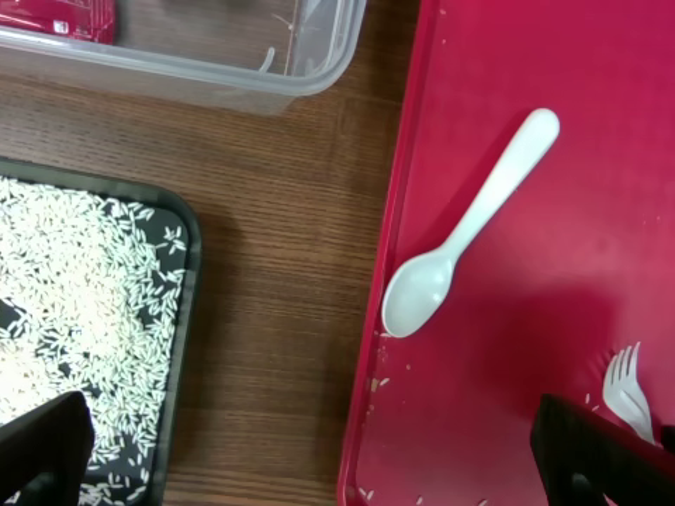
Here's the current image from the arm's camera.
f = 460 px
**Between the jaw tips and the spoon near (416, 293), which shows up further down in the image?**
the jaw tips

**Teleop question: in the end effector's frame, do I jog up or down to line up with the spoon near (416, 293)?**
down

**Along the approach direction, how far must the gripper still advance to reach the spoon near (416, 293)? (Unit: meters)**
0.154

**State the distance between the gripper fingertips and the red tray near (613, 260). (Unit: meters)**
0.275

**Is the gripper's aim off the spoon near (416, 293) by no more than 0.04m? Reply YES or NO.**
NO

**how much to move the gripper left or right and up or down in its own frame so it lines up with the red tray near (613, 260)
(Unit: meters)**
0.191 to the right; 0.059 down

